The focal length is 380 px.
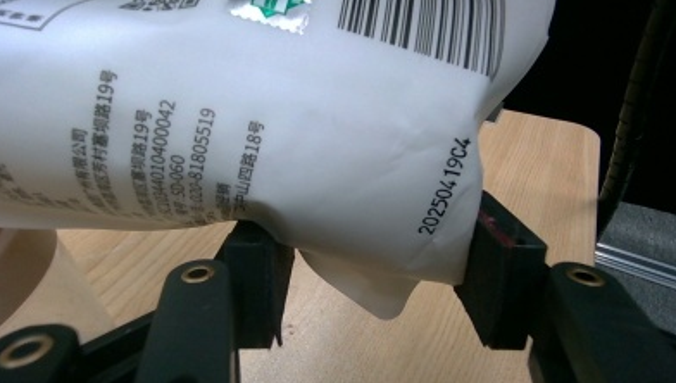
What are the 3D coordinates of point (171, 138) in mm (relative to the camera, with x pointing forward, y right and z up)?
(67, -30, 10)

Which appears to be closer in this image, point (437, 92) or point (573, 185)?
point (437, 92)

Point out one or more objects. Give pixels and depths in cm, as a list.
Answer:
- bag (225, 113): 6.7 cm

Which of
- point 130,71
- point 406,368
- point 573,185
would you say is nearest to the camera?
point 130,71

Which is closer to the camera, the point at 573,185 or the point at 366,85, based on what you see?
the point at 366,85

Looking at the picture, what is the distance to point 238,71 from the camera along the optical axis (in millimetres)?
67

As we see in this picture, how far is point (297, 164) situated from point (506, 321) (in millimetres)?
51

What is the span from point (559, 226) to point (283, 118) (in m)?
0.22

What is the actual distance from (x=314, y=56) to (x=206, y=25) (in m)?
0.02

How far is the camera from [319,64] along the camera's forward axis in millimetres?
73

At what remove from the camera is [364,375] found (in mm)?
159

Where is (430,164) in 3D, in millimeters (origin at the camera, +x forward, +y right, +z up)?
(71, 17, 5)

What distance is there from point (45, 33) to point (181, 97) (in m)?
0.03

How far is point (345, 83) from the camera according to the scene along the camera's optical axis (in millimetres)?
68

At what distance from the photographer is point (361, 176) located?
70 mm

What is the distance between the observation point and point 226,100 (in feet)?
0.22

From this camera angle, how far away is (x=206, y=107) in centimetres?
6.7

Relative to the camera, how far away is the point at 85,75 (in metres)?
0.06
